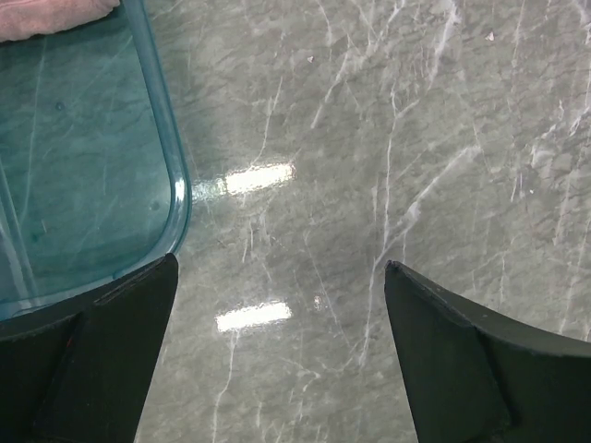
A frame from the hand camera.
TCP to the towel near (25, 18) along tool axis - 24.7 centimeters
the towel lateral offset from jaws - left: 22.8 centimeters
